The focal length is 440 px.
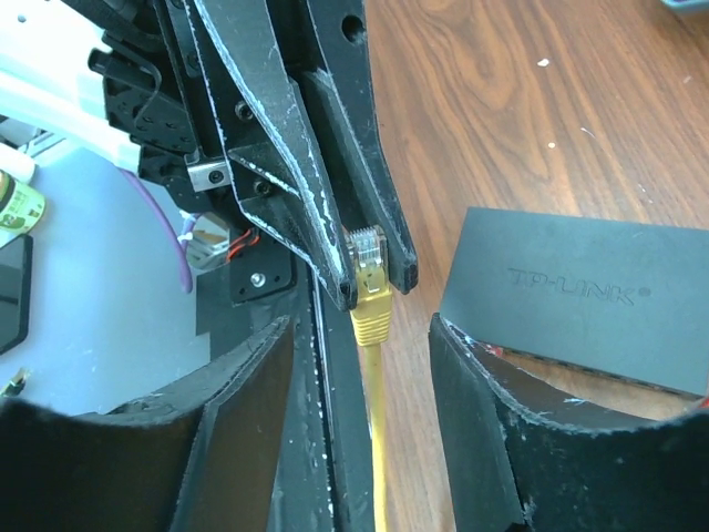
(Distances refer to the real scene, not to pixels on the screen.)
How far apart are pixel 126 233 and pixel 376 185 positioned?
50.0cm

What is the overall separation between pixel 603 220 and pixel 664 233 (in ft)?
0.12

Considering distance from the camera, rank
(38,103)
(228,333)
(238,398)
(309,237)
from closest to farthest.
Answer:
(238,398) < (309,237) < (38,103) < (228,333)

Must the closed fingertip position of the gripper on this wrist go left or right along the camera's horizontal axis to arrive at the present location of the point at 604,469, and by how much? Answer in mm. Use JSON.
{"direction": "right", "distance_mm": 26}

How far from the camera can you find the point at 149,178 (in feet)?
1.11

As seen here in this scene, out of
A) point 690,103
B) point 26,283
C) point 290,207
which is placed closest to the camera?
point 290,207

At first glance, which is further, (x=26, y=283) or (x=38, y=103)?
(x=26, y=283)

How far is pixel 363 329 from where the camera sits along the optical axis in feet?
0.47

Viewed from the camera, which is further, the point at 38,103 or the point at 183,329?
the point at 183,329

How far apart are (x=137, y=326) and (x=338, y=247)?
0.42 metres

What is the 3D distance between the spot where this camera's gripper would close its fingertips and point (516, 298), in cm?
17.6

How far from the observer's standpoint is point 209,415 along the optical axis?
0.231 ft

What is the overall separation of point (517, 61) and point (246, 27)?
0.34 meters

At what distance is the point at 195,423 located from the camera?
6.4cm

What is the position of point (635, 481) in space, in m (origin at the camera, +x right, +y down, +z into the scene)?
(0.025, 0.019, 0.040)

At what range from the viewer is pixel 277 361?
0.11 m

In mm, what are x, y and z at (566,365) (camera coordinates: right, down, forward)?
(128, 58, 273)

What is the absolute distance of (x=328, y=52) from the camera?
129 millimetres

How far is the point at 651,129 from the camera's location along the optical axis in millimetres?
319

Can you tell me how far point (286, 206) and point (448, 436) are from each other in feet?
0.33

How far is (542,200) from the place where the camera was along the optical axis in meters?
0.34

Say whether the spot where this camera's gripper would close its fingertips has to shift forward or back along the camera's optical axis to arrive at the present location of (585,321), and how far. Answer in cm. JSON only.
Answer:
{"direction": "forward", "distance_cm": 11.9}

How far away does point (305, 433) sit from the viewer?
13.58 inches

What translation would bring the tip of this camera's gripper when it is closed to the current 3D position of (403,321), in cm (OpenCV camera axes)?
(3.3, 2.1, 19.8)

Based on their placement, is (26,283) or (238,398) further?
(26,283)

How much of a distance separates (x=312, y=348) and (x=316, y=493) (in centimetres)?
11.1

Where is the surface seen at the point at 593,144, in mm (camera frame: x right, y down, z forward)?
(178, -99, 334)
